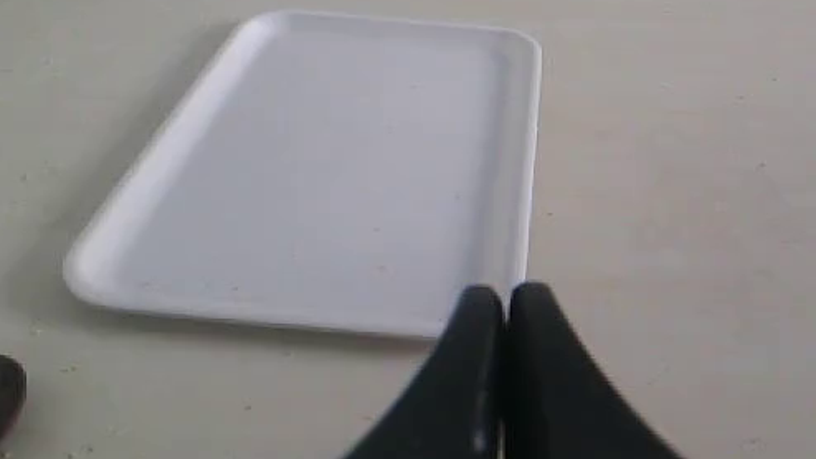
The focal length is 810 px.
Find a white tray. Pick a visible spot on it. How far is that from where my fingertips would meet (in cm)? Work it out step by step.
Where the fingertips would meet: pixel (508, 341), depth ≈ 12.0 cm
White tray: pixel (337, 177), depth ≈ 41.6 cm
Ahead = object depth − fingertip depth = 41.6 − 12.0 = 29.6 cm
Right of the fingertips ≈ -8.8 cm
Down from the fingertips ≈ -0.5 cm
Total distance = √(ahead² + right² + down²) = √(29.6² + (-8.8)² + (-0.5)²) = 30.9 cm
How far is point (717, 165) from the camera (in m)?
0.45
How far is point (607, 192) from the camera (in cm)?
42.1
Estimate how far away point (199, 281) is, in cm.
35.2
